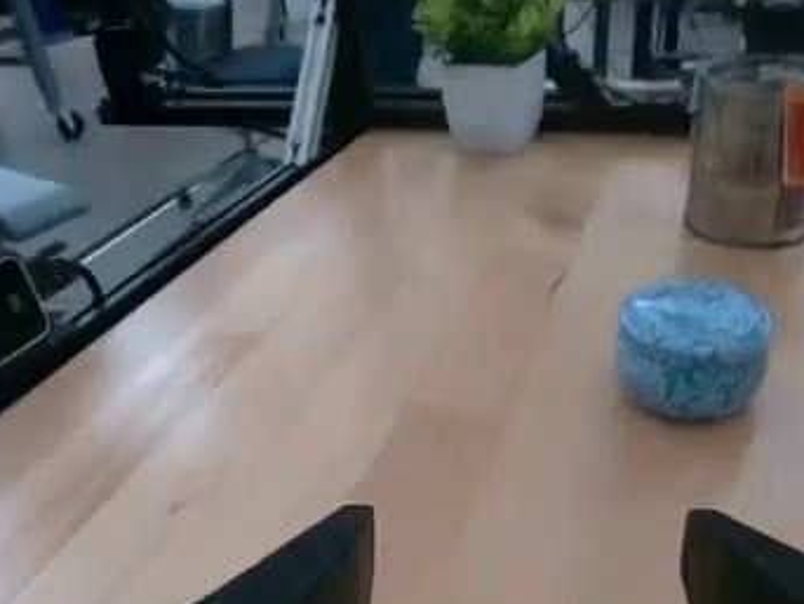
* **estimated width of the blue disc at (697, 353):** 5.7 cm
* **viewer distance to the blue disc at (697, 353):** 28.7 cm
